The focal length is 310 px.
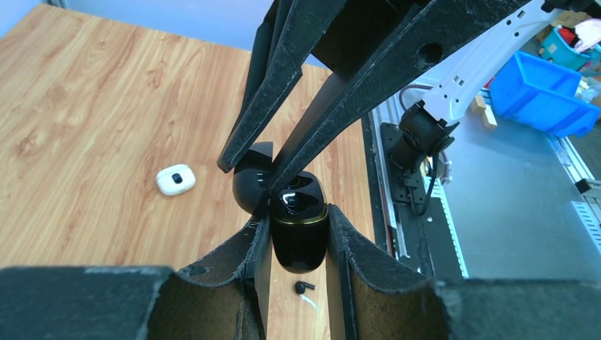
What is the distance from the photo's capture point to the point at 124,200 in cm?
45.7

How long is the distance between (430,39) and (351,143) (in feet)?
1.772

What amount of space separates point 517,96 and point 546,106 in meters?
0.081

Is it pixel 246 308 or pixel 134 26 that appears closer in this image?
pixel 246 308

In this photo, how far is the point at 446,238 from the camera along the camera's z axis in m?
0.552

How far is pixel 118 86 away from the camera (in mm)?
579

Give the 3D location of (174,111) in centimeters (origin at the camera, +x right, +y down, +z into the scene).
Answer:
(-23.1, -10.7, 57.6)

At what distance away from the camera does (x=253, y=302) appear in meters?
0.075

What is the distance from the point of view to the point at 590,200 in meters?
0.717

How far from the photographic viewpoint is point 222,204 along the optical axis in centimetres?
49.1

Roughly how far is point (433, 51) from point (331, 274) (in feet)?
0.274

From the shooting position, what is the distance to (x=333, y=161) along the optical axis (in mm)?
598

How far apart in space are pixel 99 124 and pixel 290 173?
1.718 ft

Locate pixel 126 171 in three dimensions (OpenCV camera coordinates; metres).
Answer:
(-0.269, 0.002, 0.485)

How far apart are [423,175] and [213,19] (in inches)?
22.84

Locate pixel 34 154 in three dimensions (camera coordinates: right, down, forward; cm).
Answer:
(-39.5, -2.2, 46.4)

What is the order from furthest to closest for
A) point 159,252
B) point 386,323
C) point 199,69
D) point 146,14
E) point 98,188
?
point 146,14, point 199,69, point 98,188, point 159,252, point 386,323

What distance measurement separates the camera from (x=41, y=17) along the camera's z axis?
63.5 cm

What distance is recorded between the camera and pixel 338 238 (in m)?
0.100

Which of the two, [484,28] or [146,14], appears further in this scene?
[146,14]

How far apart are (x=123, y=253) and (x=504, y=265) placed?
2.029 ft

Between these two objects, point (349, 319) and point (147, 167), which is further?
point (147, 167)

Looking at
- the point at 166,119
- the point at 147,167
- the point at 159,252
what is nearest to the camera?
the point at 159,252
